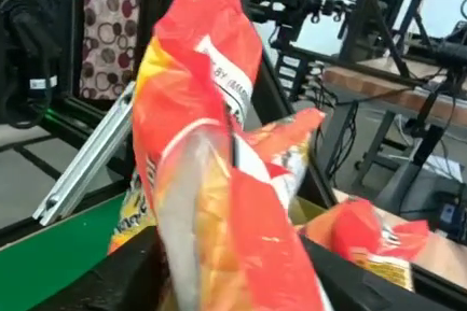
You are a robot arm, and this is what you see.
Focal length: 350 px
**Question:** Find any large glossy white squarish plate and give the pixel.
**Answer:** I can't find the large glossy white squarish plate in this picture.

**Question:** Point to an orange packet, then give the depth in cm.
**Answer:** (225, 198), 7.4cm

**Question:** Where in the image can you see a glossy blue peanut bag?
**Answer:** The camera can't see the glossy blue peanut bag from here.

